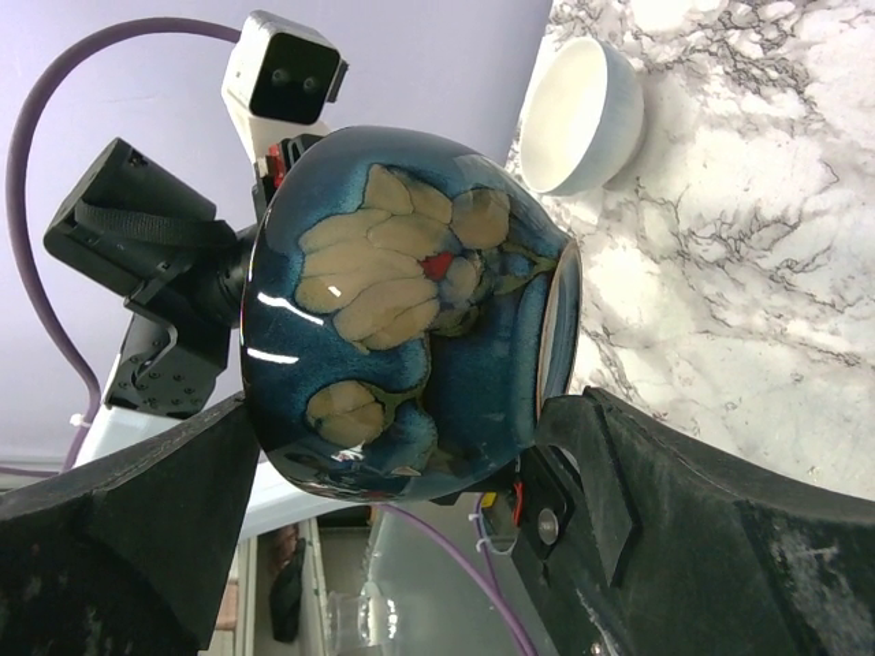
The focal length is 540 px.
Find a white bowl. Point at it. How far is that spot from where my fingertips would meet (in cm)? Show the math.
Where the fingertips would meet: pixel (420, 402), depth ≈ 14.9 cm
White bowl: pixel (594, 135), depth ≈ 37.3 cm
Forward = object depth − fingertip depth = 37.3 − 14.9 = 22.4 cm
Right of the fingertips ≈ 11.2 cm
Down from the fingertips ≈ -15.6 cm
Distance = √(forward² + right² + down²) = √(22.4² + 11.2² + (-15.6)²) = 29.5 cm
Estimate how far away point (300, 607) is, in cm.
253.9
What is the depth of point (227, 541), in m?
0.122
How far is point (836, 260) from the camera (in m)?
0.273
